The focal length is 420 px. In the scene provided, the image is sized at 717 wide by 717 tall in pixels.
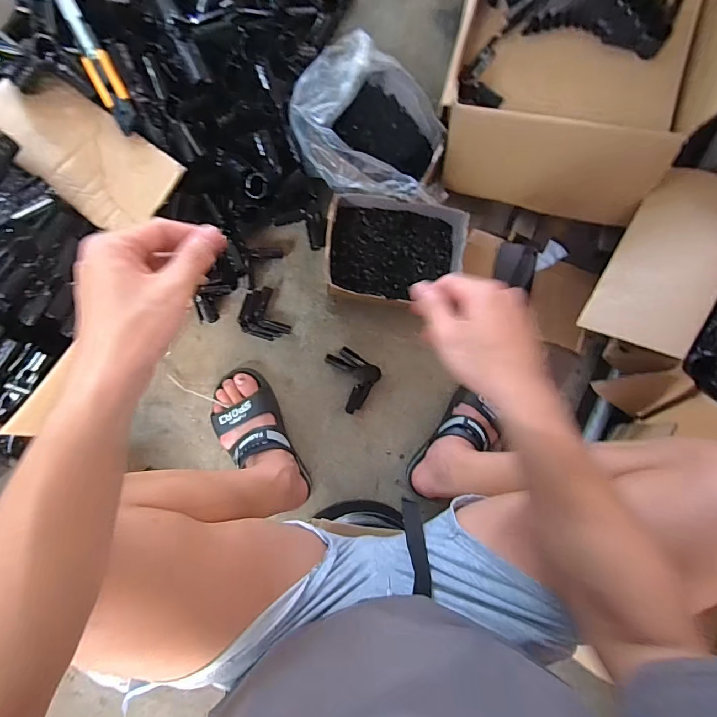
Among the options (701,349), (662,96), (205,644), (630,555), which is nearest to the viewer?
(630,555)

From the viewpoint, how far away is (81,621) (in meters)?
0.265

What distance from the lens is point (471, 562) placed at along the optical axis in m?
0.477

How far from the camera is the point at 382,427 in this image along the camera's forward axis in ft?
2.453

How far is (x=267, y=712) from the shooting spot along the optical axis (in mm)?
281

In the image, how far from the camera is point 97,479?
0.855 ft

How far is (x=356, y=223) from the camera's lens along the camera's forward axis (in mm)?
688

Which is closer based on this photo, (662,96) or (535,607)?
(535,607)

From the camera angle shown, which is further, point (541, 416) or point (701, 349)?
point (701, 349)

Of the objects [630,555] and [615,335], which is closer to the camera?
[630,555]

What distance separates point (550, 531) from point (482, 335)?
0.578 ft

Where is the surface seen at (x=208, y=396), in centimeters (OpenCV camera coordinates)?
(-25.3, 6.5, 70.3)

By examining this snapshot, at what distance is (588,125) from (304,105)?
0.406 metres

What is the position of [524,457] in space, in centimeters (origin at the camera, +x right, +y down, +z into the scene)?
(13.5, 8.2, 34.3)

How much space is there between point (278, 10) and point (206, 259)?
1.930 ft

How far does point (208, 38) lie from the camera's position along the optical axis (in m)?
0.574

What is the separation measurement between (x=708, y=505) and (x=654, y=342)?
0.838ft

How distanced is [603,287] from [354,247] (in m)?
0.376

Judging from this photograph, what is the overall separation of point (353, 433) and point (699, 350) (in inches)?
19.95

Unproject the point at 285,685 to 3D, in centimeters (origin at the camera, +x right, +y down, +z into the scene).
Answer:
(-5.6, 24.6, 30.5)

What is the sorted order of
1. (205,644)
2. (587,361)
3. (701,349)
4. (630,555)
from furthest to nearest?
(587,361) > (701,349) > (205,644) > (630,555)

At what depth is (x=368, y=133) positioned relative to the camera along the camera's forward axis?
68.6 centimetres

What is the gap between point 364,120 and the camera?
68.0 centimetres
